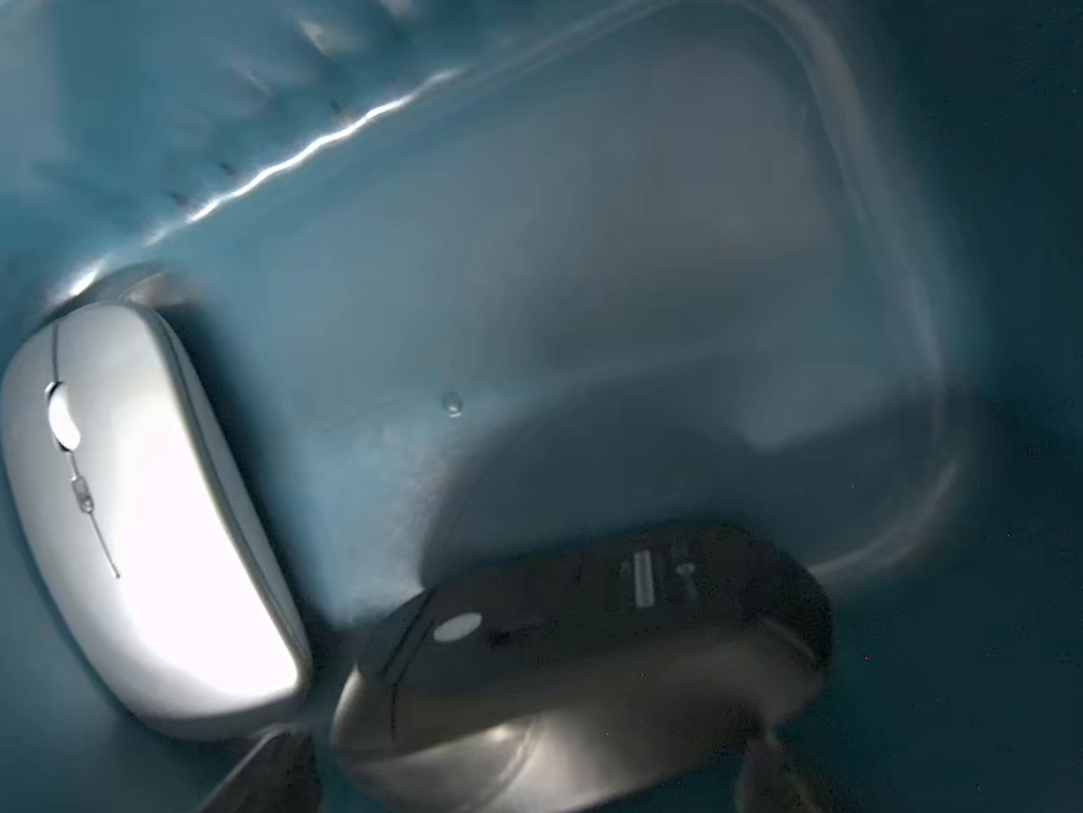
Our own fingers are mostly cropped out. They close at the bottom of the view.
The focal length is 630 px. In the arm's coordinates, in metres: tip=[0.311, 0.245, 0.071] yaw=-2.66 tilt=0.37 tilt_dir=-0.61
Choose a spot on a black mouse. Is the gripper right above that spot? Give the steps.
Black mouse: at (490, 754)
Where the gripper would land: (553, 720)
Gap right in the picture ≈ -0.011 m
Gap up in the picture ≈ -0.007 m
Picture right, in the arm's axes = (cos(yaw), sin(yaw)) = (cos(-2.66), sin(-2.66)) = (-0.886, -0.463)
Picture up, in the arm's axes = (-sin(yaw), cos(yaw)) = (0.463, -0.886)
Move = gap right · picture right + gap up · picture up = -0.011 · (-0.886, -0.463) + (-0.007) · (0.463, -0.886) = (0.007, 0.011) m
Goal = tip + move = (0.311, 0.245) + (0.007, 0.011) = (0.318, 0.256) m
Distance to move = √(0.007² + 0.011²) = 0.013 m
Lined up (within 0.02 m)? 0.013 < 0.02, so yes
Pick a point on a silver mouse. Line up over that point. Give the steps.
Silver mouse: at (159, 566)
Where the gripper would land: (553, 720)
Gap right in the picture ≈ -0.097 m
Gap up in the picture ≈ 0.008 m
Picture right, in the arm's axes = (cos(yaw), sin(yaw)) = (cos(-2.66), sin(-2.66)) = (-0.886, -0.463)
Picture up, in the arm's axes = (-sin(yaw), cos(yaw)) = (0.463, -0.886)
Move = gap right · picture right + gap up · picture up = -0.097 · (-0.886, -0.463) + 0.008 · (0.463, -0.886) = (0.090, 0.038) m
Goal = tip + move = (0.311, 0.245) + (0.090, 0.038) = (0.401, 0.283) m
Distance to move = √(0.090² + 0.038²) = 0.098 m
Lined up before the move (within 0.02 m)? 0.098 ≥ 0.02, so no
